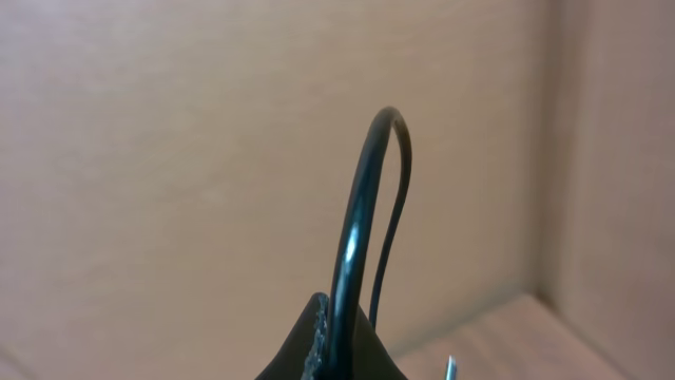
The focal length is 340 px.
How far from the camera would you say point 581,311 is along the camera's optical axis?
17.68 inches

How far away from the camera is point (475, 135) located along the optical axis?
0.406 m

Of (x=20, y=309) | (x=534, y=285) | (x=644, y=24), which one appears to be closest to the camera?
(x=644, y=24)

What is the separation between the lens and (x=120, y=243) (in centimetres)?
33.4

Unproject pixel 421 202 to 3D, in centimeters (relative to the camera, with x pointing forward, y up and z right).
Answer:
(42.4, -1.4, 10.2)

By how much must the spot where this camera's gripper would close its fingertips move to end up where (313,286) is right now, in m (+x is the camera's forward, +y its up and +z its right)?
(0.332, -0.086, -0.030)

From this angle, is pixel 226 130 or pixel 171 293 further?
pixel 171 293

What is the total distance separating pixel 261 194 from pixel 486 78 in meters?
0.279

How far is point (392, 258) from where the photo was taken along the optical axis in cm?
44.6

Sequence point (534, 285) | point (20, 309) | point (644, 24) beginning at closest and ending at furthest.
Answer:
point (644, 24) → point (20, 309) → point (534, 285)

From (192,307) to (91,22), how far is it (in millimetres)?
292

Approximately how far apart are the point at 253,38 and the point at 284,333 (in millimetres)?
349

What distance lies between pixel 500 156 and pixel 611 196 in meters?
0.123

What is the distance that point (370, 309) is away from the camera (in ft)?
1.482

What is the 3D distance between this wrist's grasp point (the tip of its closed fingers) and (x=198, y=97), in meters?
0.270

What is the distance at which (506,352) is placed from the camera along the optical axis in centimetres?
47.1

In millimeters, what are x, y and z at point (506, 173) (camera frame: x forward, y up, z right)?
(444, 22, 219)

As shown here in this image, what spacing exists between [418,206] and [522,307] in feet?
0.851

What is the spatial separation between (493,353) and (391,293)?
0.165 meters

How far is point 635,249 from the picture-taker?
0.339m

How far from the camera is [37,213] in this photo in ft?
0.991

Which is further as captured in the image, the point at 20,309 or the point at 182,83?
the point at 20,309

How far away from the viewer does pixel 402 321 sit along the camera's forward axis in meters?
0.502

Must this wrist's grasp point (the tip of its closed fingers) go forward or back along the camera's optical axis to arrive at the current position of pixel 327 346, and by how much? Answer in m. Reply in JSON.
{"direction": "back", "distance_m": 0.031}

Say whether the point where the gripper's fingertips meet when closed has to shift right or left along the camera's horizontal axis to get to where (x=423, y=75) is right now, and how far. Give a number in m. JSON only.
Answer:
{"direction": "right", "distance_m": 0.090}

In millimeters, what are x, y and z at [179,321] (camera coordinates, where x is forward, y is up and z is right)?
(389, -149, -181)

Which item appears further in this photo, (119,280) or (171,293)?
(171,293)
